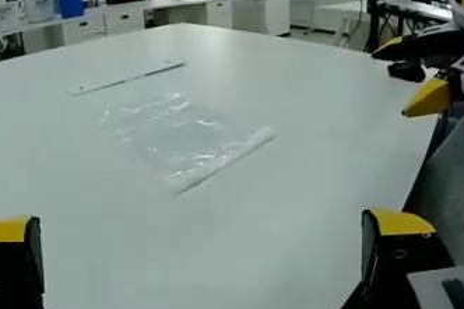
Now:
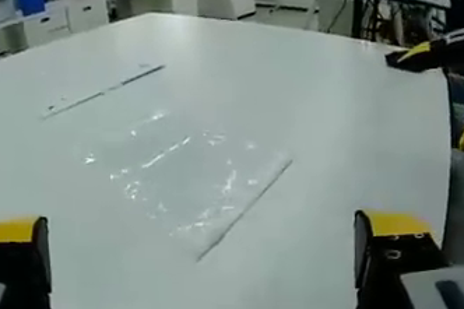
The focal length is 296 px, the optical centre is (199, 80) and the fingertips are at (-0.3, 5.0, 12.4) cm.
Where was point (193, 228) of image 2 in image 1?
[177, 175]
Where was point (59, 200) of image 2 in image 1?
[72, 164]
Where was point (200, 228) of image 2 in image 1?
[182, 174]
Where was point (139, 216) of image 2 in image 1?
[138, 168]
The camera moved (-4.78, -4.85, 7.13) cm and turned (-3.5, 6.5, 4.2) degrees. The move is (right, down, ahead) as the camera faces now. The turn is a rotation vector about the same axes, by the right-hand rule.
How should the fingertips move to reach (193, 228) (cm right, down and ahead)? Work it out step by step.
Same point in image 1: (177, 175)
Lens distortion: too large to triangulate
Depth by eye ≈ 25.8 cm
Right of the camera ≈ -0.5 cm
Down from the camera ≈ 14.1 cm
Offset = (right, down, depth) - fingertips = (-0.5, 14.1, 25.8) - (-0.3, 5.0, 12.4) = (-0.2, 9.1, 13.4) cm
If I closed now, would that point be between the fingertips? no
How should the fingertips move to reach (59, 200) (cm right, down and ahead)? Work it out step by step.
Same point in image 1: (72, 164)
Lens distortion: too large to triangulate
Depth by eye ≈ 29.6 cm
Right of the camera ≈ -16.2 cm
Down from the camera ≈ 13.9 cm
Offset = (right, down, depth) - fingertips = (-16.2, 13.9, 29.6) - (-0.3, 5.0, 12.4) = (-15.9, 8.9, 17.2) cm
If I closed now, would that point be between the fingertips? no
